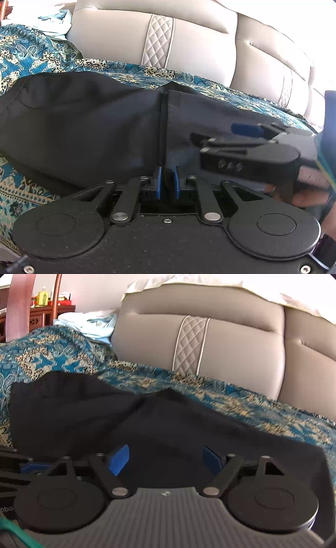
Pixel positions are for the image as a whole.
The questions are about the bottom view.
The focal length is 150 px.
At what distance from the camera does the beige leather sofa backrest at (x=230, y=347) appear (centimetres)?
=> 43.2 centimetres
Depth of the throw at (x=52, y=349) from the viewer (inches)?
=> 14.6 inches
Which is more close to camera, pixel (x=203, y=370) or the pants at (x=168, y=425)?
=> the pants at (x=168, y=425)
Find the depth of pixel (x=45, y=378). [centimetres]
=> 29.6 centimetres
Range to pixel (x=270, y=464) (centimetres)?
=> 7.2 centimetres
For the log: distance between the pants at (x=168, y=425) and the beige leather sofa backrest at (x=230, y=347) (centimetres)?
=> 36.7 centimetres
